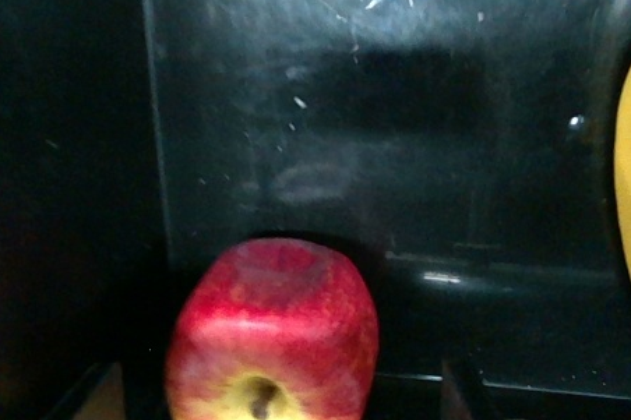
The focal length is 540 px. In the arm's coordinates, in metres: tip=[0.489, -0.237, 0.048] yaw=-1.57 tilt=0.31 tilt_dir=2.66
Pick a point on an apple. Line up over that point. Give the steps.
Apple: at (271, 374)
Going straight down, the gripper lands at: (285, 372)
Error right in the image ≈ -0.002 m
Error up in the image ≈ 0.008 m
Image right, in the arm's axes = (cos(yaw), sin(yaw)) = (cos(-1.57), sin(-1.57)) = (0.001, -1.000)
Image up, in the arm's axes = (-sin(yaw), cos(yaw)) = (1.000, 0.001)
Move = error right * image right + error up * image up = -0.002 * (0.001, -1.000) + 0.008 * (1.000, 0.001) = (0.008, 0.002) m
New position = tip + move = (0.489, -0.237) + (0.008, 0.002) = (0.497, -0.235) m
Length of the move = sqrt(0.008^2 + 0.002^2) = 0.008 m
Lined up before moving (within 0.02 m)? 0.008 < 0.02, so yes
